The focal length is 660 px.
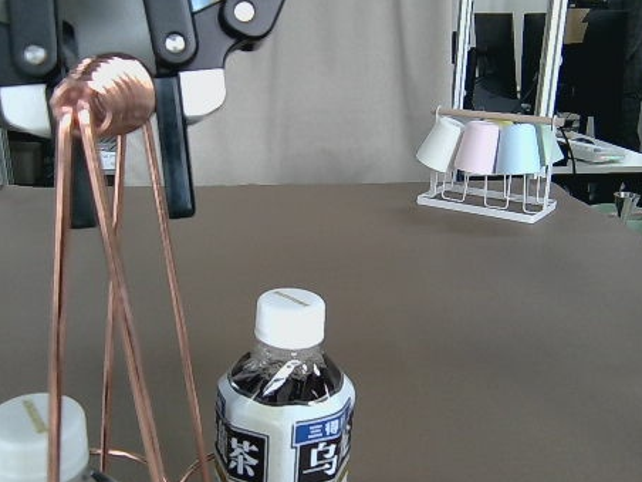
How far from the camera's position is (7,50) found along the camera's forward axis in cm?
16.2

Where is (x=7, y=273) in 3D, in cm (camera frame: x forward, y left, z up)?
(90.6, 44.0, -4.6)

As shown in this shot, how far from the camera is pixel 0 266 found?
0.931 m

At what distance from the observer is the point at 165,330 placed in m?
0.739

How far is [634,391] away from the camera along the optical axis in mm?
631

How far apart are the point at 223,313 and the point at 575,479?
43.2 cm

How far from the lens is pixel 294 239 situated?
1063 mm

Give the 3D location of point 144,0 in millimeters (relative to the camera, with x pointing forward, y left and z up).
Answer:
(165, 44, 60)

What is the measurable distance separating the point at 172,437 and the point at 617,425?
0.383 metres

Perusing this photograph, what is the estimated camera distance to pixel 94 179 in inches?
6.12

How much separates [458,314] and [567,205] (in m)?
0.591

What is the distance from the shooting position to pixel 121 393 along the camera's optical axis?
611mm

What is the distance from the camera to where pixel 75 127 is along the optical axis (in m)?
0.147

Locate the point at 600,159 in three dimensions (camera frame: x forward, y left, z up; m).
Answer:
(2.179, -0.906, 0.263)

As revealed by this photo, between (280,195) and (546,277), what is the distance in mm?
595

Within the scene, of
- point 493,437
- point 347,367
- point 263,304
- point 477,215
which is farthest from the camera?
point 477,215

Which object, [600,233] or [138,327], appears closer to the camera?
[138,327]

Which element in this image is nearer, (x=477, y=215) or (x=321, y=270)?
(x=321, y=270)

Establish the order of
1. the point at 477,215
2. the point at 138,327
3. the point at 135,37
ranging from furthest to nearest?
the point at 477,215 > the point at 138,327 > the point at 135,37

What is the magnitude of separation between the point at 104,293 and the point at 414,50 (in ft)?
4.513

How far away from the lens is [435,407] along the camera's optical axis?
1.963 ft

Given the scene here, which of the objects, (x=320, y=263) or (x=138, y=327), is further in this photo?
(x=320, y=263)

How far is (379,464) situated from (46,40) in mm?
439
